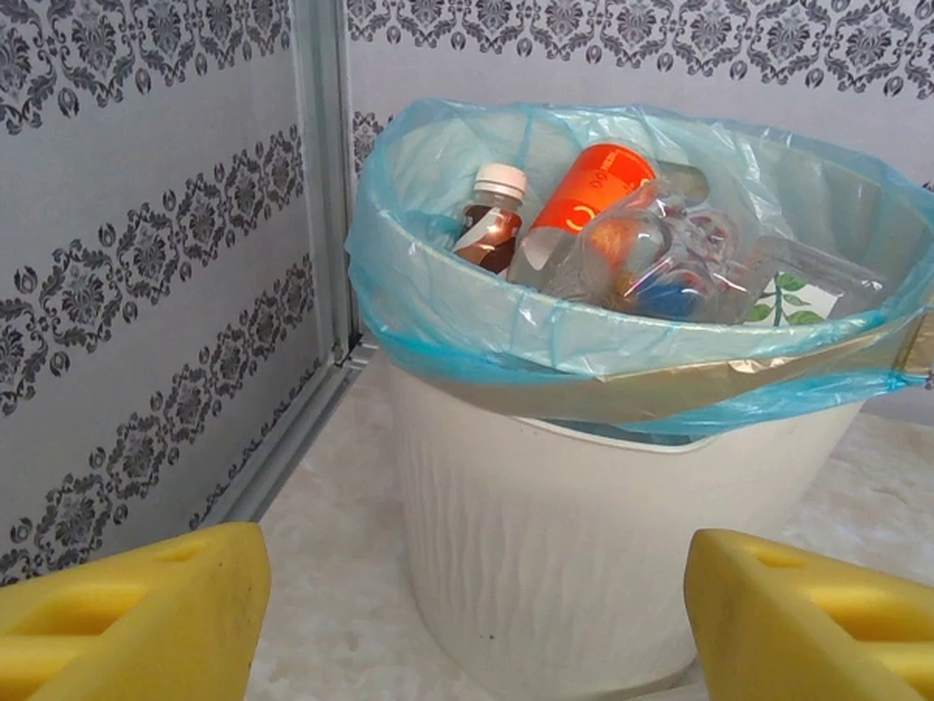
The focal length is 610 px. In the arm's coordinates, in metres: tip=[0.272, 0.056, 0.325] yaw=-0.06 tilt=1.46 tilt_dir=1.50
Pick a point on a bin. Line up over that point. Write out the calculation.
Bin: pixel (608, 546)
Going straight down, the gripper lands: below the picture
Gap right in the picture ≈ 0.069 m
Gap up in the picture ≈ 0.110 m
Picture right, in the arm's axes = (cos(yaw), sin(yaw)) = (cos(-0.06), sin(-0.06)) = (0.998, -0.060)
Picture up, in the arm's axes = (-sin(yaw), cos(yaw)) = (0.060, 0.998)
Move = gap right · picture right + gap up · picture up = 0.069 · (0.998, -0.060) + 0.110 · (0.060, 0.998) = (0.075, 0.106) m
Target = tip + move = (0.272, 0.056) + (0.075, 0.106) = (0.347, 0.162) m
Distance to move = √(0.075² + 0.106²) = 0.130 m
Lined up before moving (within 0.02 m)? 0.130 ≥ 0.02, so no
